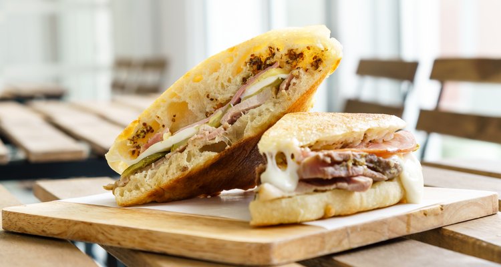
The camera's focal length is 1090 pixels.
Please report the distance between the lens and the bread bottom crust at <324, 204>. I need it in mm. Answer in JSON.
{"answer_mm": 550}

Compute the real length of the sandwich half at <219, 116>. I need it in mm. Answer in JSON.
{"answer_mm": 156}

